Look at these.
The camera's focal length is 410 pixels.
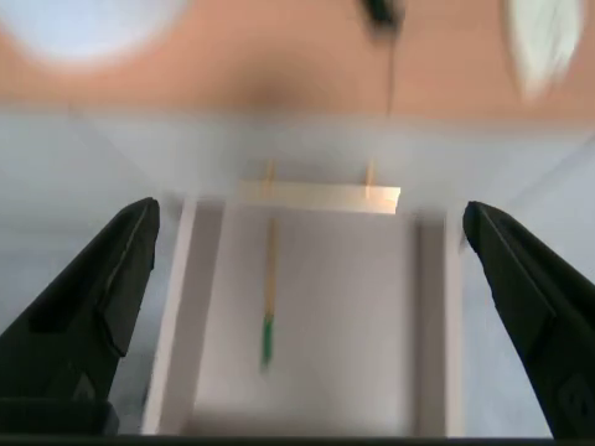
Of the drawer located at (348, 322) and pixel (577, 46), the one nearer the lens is pixel (577, 46).
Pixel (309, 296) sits 64.2 cm from the camera.
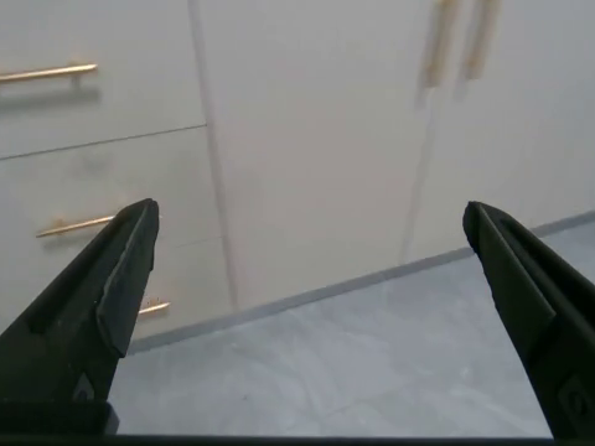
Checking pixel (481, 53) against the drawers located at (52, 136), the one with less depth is the drawers located at (52, 136).
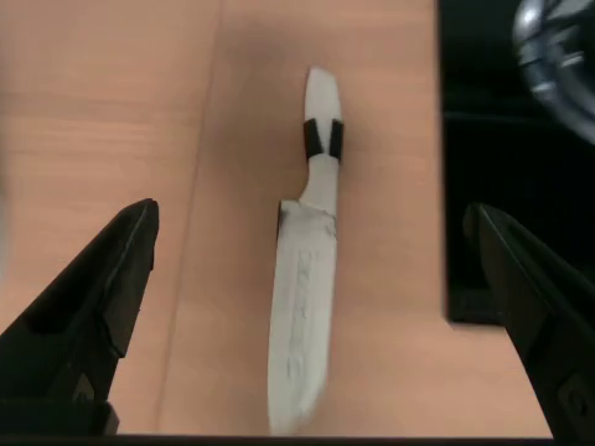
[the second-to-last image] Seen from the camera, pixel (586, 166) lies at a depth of 123.2 cm.
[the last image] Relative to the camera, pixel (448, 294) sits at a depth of 31.2 cm.
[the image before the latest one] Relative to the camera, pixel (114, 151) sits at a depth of 60.8 cm.
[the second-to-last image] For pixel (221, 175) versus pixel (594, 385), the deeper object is pixel (221, 175).
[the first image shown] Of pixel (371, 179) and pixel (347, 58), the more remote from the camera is pixel (371, 179).
